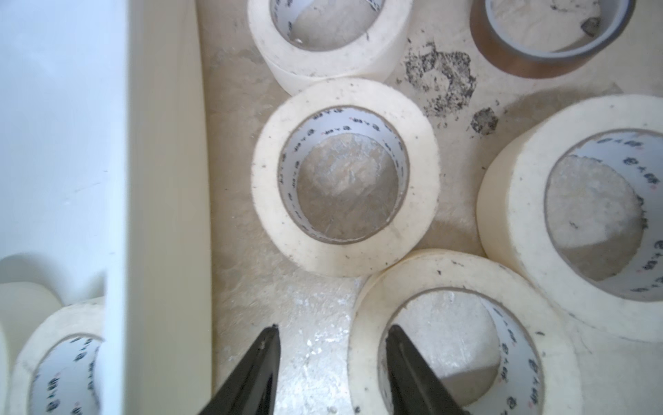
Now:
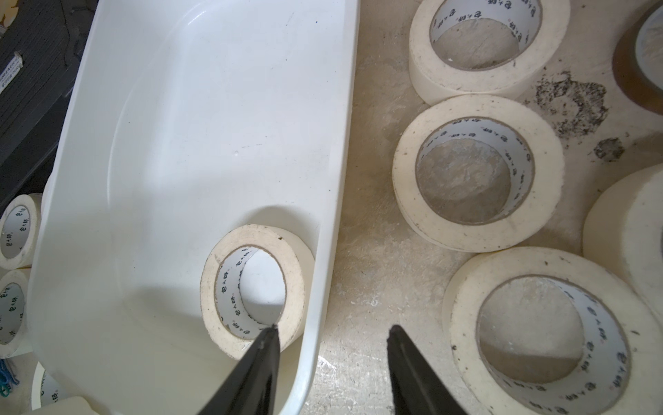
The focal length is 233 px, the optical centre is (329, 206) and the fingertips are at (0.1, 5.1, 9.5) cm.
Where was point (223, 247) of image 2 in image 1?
[34, 347]
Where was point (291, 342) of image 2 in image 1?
out of view
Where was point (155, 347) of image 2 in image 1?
out of view
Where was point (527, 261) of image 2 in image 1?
[419, 274]
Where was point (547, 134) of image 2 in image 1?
[414, 115]
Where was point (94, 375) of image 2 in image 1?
out of view
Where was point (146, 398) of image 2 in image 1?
out of view
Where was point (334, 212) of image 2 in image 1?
[122, 278]
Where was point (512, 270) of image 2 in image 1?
[405, 290]
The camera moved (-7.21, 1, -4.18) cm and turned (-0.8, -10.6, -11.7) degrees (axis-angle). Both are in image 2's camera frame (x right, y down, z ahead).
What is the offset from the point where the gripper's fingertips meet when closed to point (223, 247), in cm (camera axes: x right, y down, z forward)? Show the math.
Match in image 1: (34, 347)
Lens distortion: small
Without the rotation = (34, 347) rotated by (0.8, 10.6, 11.7) degrees = (110, 270)
Disparity in x = 110 - 223 = -113 px
Pixels from centre = 110 - 329 = -219 px
Depth = (focal length * move right - pixels from centre * move ahead) / disparity = (233 * (-7.21) - (-219) * (-4.18)) / (-113) = (-1679.93 - 915.42) / (-113) = -2595.35 / (-113) = 23.0 cm
Right of the camera ~ -10.5 cm
Down from the camera ~ 3.7 cm
Offset = (right, down, depth) - fingertips = (-10.5, 3.7, 23.0) - (0.1, 5.1, 9.5) = (-10.6, -1.4, 13.5) cm
Would the fingertips close on that exact spot? no
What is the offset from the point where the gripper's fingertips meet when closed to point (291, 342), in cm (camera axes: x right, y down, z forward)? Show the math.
Match in image 1: out of view, so can't triangulate
Estimated depth ~ 20.1 cm
Right of the camera ~ -3.3 cm
Down from the camera ~ 10.9 cm
Offset = (right, down, depth) - fingertips = (-3.3, 10.9, 20.1) - (0.1, 5.1, 9.5) = (-3.4, 5.8, 10.6) cm
Would the fingertips close on that exact spot? no
